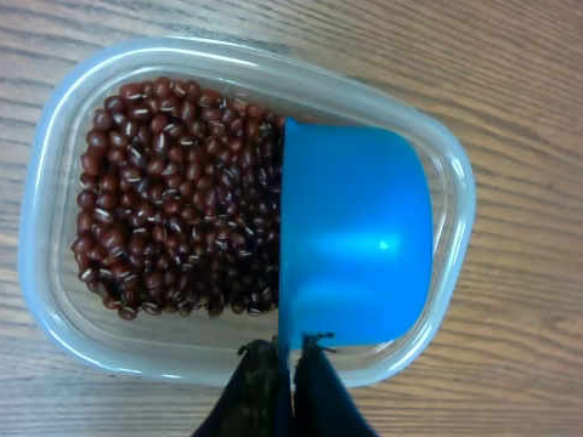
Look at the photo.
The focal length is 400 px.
1. 8cm: is the surface at (132, 172) farther than that from the camera?
yes
2. What's the camera depth reading for the surface at (425, 130)? No need to be exact.
The camera is 15cm from the surface at (425, 130).
3. Where along the depth axis is the surface at (147, 335), counting from the camera? No need to be exact.
About 15cm from the camera.
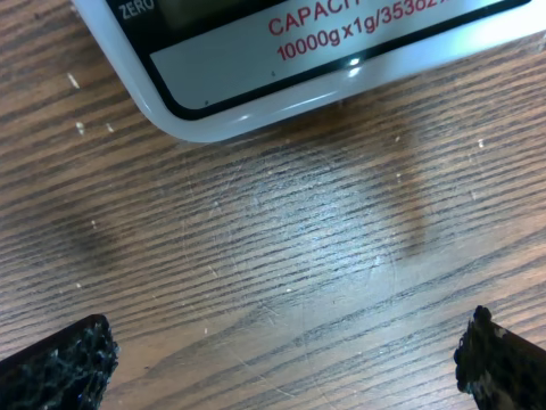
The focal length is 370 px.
4. 17cm: is the surface at (1, 365) farther than that from the camera?
no
5. What's the camera depth reading for the surface at (337, 133)? No need to be exact.
The camera is 9cm from the surface at (337, 133).
6. Where along the depth axis is the surface at (245, 303), counting from the camera? No need to be exact.
About 12cm from the camera.
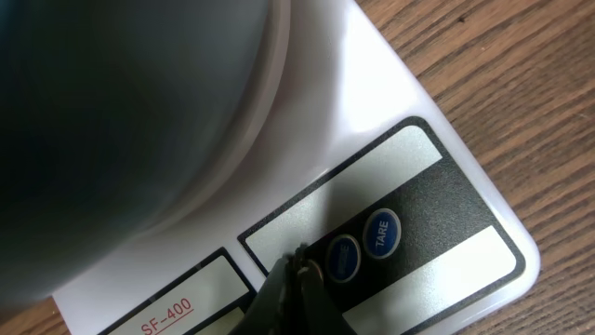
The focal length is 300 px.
7. 5.5cm: is the surface at (424, 195) farther than that from the camera?
yes
8. What's the camera depth reading for the surface at (561, 110)? No need to be exact.
The camera is 10cm from the surface at (561, 110).
9. Where along the depth axis is the surface at (231, 67), counting from the camera? No need to be exact.
About 9cm from the camera.
